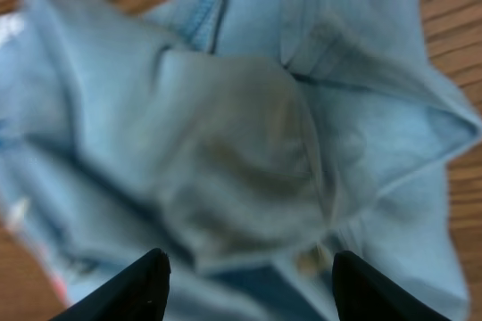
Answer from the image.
Would the jaws have to travel up or down in the wrist-cam image to be aimed directly at the garment near (233, 133)?
(A) down
(B) up
Answer: B
Along the viewing direction, how far away is the garment near (233, 133)?
(A) 7.3 cm
(B) 15.6 cm
Answer: B
